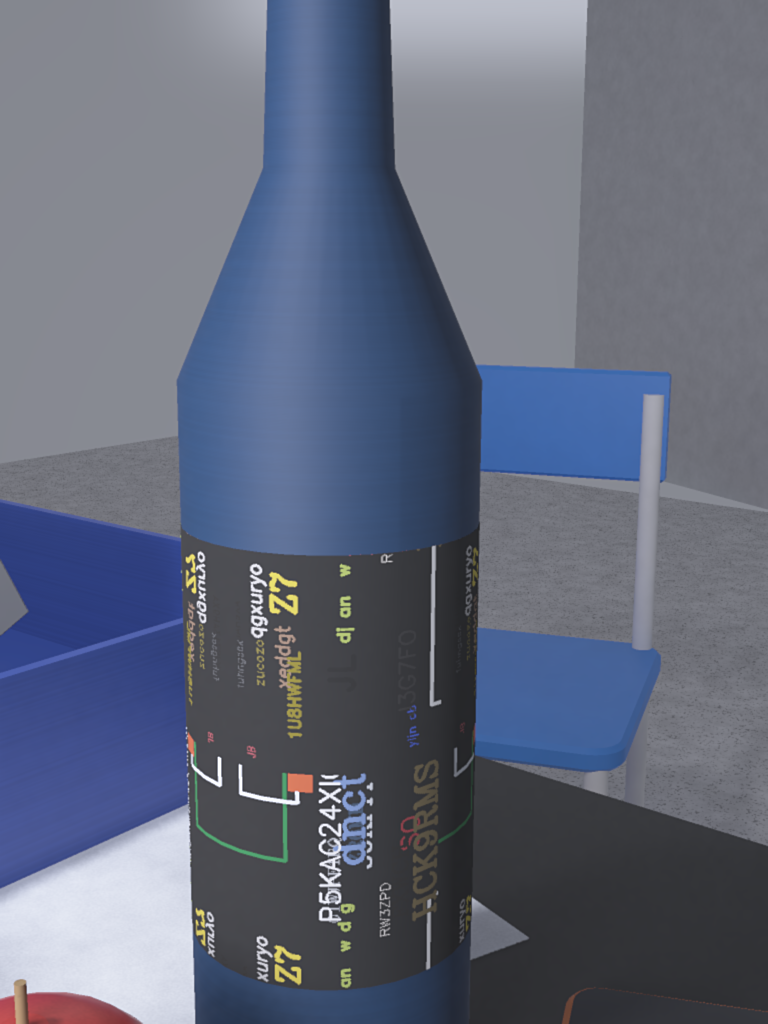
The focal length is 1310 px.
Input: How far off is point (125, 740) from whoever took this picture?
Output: Approximately 0.488 m.
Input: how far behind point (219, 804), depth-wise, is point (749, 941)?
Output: Estimated 0.098 m.
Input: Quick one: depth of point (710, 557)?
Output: Roughly 4.249 m.
